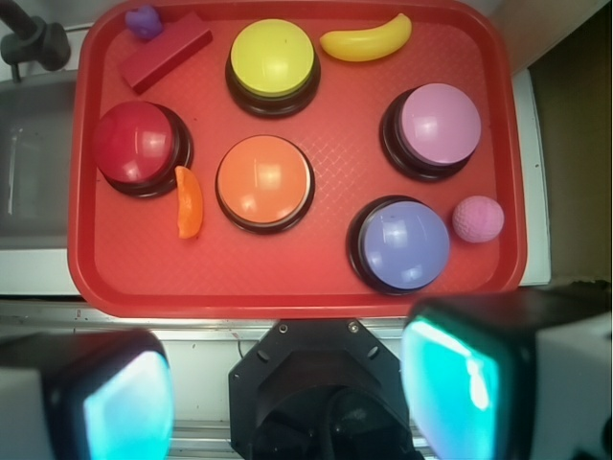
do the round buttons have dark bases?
yes, the round buttons sit on dark bases.
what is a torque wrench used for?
it's used to tighten a bolt or nut to a specific torque.
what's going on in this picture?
a gripper camera is looking down at a red tray holding five round colored buttons and a few small objects, including a toy banana and a pink ball.
Estimate how far from the lens the red tray at 287,287 is. (in cm) Round it.
About 28 centimetres.
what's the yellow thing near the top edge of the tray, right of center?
a toy banana
